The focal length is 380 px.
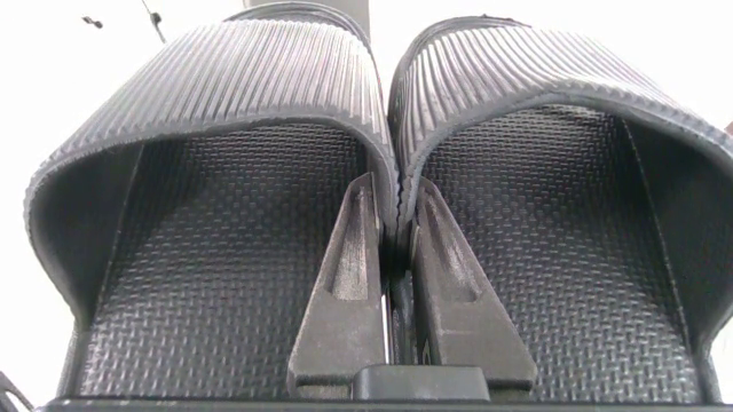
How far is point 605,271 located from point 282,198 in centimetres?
10.7

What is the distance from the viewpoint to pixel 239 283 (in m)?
0.115

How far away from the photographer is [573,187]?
129mm

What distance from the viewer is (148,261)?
0.386ft

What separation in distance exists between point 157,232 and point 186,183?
1.9 cm

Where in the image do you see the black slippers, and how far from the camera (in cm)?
(229, 229), 12.2 cm

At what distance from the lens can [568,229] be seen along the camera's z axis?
12.4cm

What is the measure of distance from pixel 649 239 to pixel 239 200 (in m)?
0.137

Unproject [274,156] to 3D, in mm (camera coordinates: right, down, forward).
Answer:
(-32, -17, 133)

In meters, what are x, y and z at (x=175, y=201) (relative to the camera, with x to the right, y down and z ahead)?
(-0.063, -0.001, 0.125)

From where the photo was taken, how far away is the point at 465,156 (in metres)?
0.130

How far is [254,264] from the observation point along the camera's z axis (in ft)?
0.384

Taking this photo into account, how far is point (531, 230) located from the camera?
0.124m

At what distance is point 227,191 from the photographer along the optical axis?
0.127m

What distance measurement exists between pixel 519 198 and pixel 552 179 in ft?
0.049
